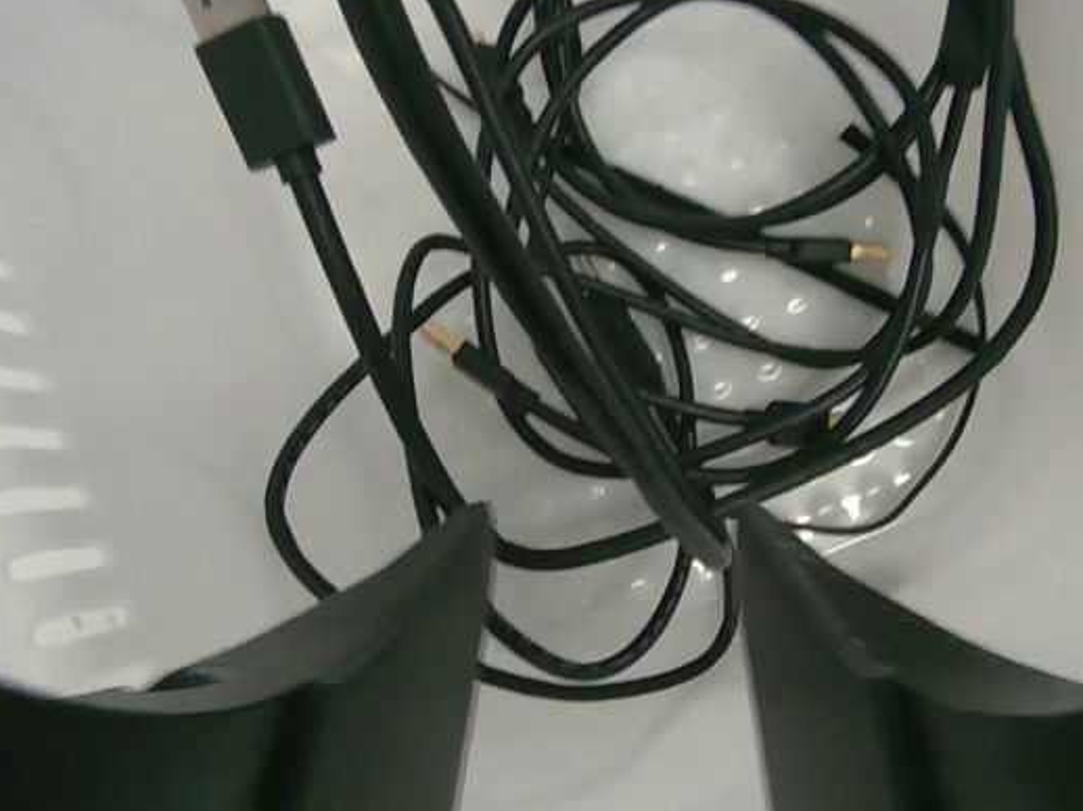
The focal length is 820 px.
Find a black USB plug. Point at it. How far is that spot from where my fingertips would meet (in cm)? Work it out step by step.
Where the fingertips would meet: pixel (610, 523), depth ≈ 14.9 cm
Black USB plug: pixel (249, 55), depth ≈ 17.2 cm
Forward = object depth - fingertip depth = 17.2 - 14.9 = 2.3 cm
Right of the fingertips ≈ -7.7 cm
Down from the fingertips ≈ -9.6 cm
Straight-line distance = √(forward² + right² + down²) = √(2.3² + (-7.7)² + (-9.6)²) = 12.5 cm
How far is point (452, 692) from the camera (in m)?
0.117
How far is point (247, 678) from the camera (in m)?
0.073
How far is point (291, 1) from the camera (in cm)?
29.3
